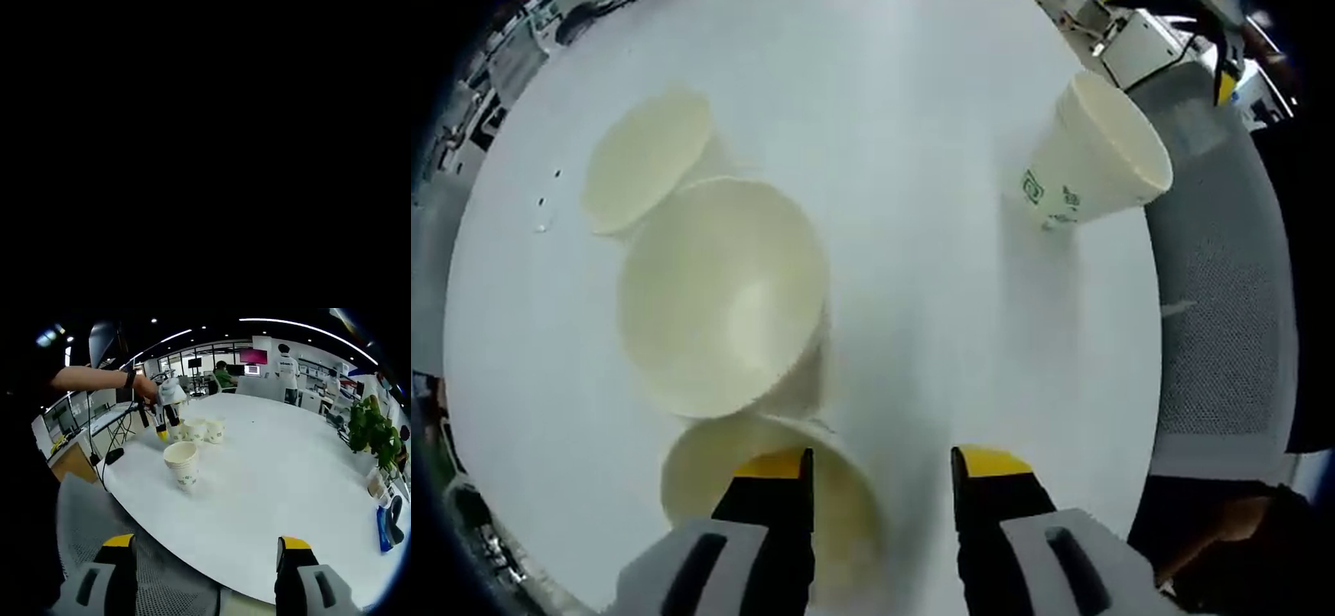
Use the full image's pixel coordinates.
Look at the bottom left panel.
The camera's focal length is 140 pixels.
> What depth does the camera see pixel (x=173, y=361) at in inches? Number only.
165.4
> Give me the depth of pixel (x=287, y=437). Use inches. Number only.
18.7
> Please identify which of pixel (x=223, y=449) and pixel (x=208, y=387) is nearest the camera.
pixel (x=223, y=449)
